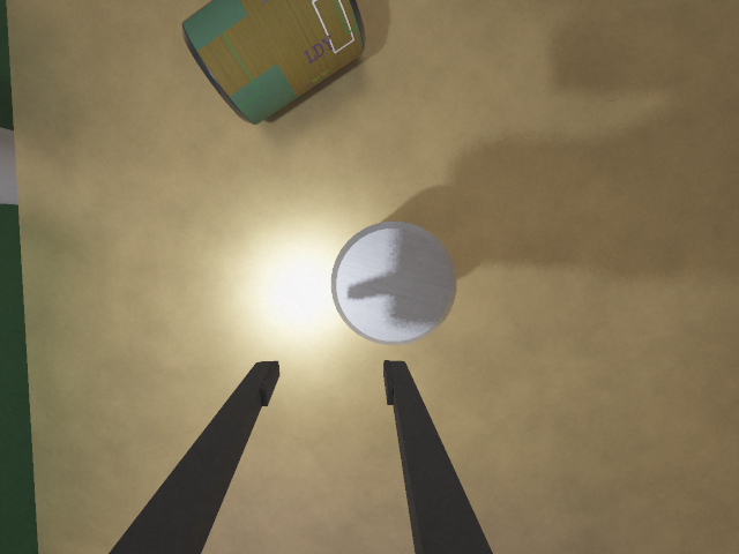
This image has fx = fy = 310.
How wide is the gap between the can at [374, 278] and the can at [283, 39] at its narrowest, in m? approx. 0.117m
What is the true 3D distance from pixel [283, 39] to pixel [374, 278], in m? approx. 0.168m
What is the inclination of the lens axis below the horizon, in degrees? approx. 82 degrees
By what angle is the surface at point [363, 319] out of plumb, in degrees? approx. 90 degrees
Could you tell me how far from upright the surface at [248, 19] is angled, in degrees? approx. 84 degrees
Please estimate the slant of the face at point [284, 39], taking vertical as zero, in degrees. approx. 54 degrees
